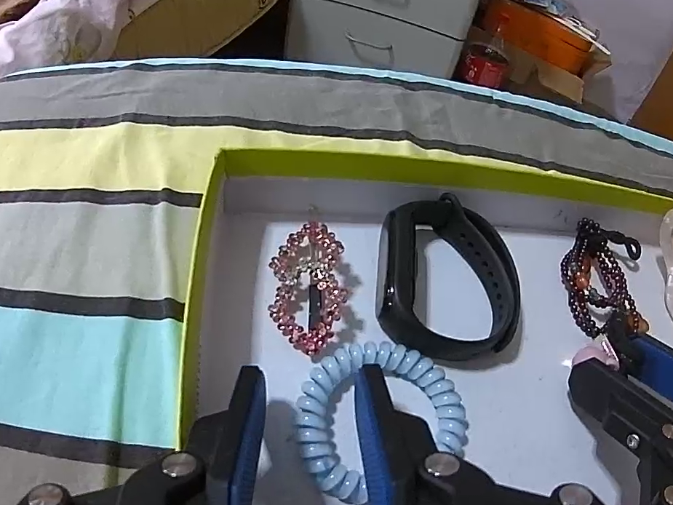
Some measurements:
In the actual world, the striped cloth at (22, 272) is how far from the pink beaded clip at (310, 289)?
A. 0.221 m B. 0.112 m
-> B.
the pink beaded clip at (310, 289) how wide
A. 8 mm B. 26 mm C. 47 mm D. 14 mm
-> B.
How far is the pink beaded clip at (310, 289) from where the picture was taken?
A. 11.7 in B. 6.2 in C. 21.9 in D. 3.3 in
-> B.
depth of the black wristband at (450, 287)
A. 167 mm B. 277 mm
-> A.
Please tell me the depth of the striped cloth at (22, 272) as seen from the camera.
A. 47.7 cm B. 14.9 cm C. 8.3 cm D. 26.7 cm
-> B.
